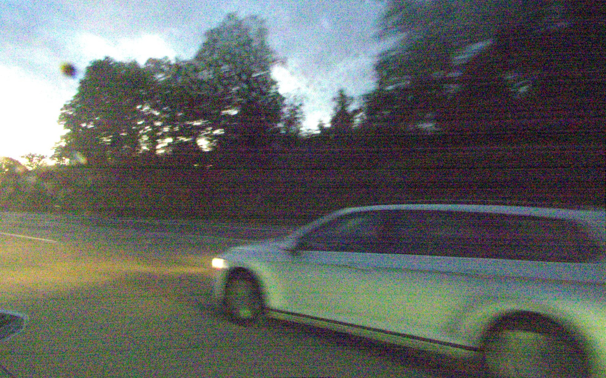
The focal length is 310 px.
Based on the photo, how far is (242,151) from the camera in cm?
4263

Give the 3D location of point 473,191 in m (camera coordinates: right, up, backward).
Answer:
(9.97, 0.20, -18.14)

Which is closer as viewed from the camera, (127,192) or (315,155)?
(315,155)

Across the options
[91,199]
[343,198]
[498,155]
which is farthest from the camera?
[91,199]

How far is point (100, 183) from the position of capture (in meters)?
46.0

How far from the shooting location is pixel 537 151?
672 inches

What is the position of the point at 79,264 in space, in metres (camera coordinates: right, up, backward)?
(-5.09, -1.52, -7.04)

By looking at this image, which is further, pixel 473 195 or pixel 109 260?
pixel 473 195

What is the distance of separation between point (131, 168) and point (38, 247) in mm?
54288

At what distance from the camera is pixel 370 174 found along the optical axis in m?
22.5

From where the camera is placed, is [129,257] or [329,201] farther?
[329,201]

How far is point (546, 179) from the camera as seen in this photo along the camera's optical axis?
53.7 ft

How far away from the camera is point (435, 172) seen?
2024 centimetres

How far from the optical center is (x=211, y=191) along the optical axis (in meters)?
30.6

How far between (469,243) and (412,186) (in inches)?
714

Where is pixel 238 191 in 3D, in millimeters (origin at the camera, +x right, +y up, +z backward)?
(-5996, 281, -28750)

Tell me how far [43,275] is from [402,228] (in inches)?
268

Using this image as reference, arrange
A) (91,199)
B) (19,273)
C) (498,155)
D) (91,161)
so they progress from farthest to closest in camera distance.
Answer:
(91,161) → (91,199) → (498,155) → (19,273)

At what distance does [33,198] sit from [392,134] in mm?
60491

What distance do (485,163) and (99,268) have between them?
19.9 meters

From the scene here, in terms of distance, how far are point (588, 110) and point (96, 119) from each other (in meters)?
75.4

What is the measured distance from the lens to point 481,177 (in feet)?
59.6

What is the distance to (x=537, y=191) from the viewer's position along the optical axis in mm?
16731
